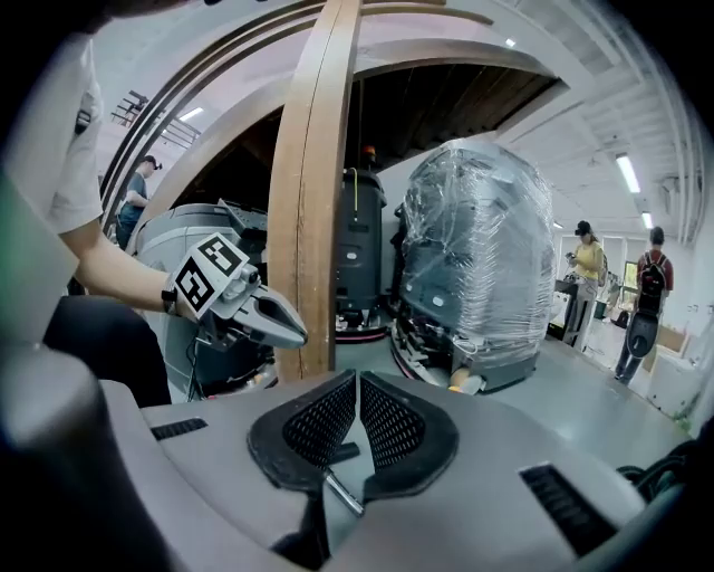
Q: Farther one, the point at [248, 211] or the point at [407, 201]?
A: The point at [407, 201] sits farther back.
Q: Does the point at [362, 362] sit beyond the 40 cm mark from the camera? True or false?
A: true
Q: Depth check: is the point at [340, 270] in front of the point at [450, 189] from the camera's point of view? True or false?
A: false
